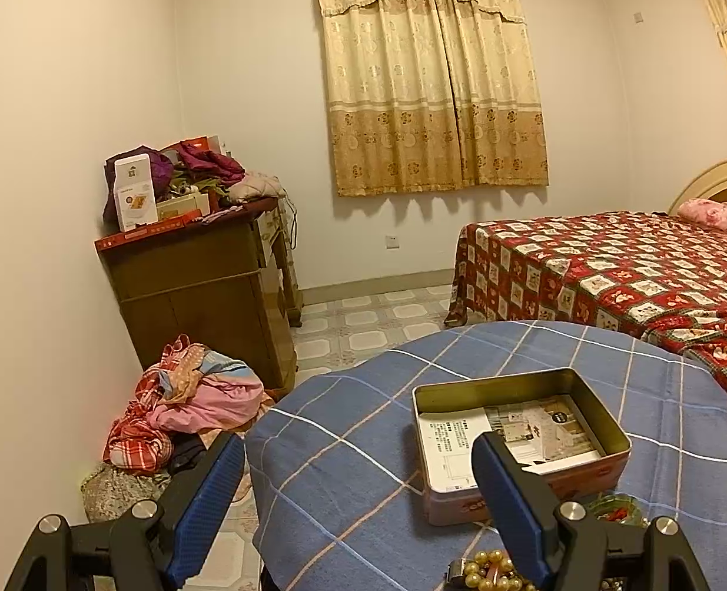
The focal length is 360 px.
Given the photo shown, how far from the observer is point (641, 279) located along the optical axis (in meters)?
0.702

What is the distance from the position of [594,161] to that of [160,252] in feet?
9.732

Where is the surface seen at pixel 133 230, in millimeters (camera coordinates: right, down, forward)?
(-781, -246, 1053)

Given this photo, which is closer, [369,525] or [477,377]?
[369,525]

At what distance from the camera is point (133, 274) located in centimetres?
112.3

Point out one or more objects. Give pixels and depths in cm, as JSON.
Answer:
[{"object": "open pink tin", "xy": [606, 431], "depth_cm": 29.0}, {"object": "blue checked cloth", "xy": [353, 464], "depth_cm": 33.0}]

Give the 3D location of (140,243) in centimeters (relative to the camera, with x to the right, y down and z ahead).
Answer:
(-77.0, -20.3, 108.7)

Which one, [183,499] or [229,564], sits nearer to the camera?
[183,499]

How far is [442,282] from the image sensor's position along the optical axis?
8.439ft

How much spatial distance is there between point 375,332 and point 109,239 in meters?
1.417

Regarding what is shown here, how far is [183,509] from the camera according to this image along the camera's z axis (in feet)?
0.218

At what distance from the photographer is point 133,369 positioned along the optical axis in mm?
1168

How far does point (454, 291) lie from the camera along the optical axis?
5.649ft

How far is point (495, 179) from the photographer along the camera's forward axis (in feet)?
7.405

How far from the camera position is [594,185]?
7.880 feet

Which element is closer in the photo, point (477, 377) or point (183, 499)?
point (183, 499)

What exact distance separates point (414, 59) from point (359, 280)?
157.6cm

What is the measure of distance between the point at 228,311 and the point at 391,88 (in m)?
1.711
